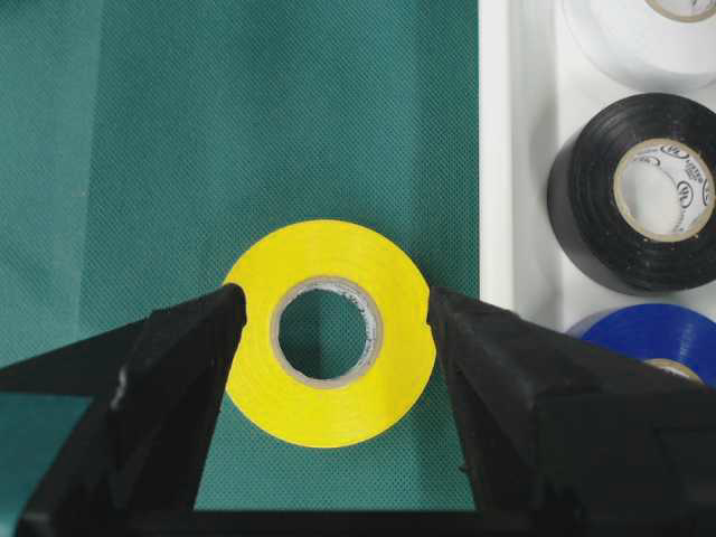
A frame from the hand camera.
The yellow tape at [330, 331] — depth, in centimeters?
25.9
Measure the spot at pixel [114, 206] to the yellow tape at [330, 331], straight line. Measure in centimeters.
8.8
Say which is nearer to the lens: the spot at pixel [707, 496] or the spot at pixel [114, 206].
spot at pixel [707, 496]
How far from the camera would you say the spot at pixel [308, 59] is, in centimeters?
27.2
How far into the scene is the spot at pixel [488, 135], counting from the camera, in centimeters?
22.9
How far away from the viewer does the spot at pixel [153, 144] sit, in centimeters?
26.2
